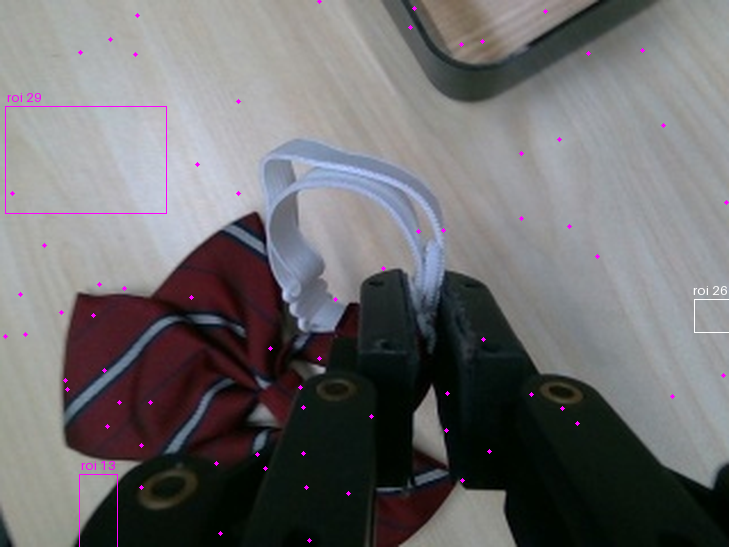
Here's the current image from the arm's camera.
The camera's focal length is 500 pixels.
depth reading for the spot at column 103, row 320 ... 193 millimeters
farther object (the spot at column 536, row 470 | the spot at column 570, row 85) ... the spot at column 570, row 85
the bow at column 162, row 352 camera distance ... 185 millimeters
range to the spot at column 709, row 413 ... 167 millimeters
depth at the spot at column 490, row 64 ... 148 millimeters
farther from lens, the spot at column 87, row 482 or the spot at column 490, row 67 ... the spot at column 87, row 482
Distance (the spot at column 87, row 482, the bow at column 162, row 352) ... 66 millimeters
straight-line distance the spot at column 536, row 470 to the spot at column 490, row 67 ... 123 millimeters
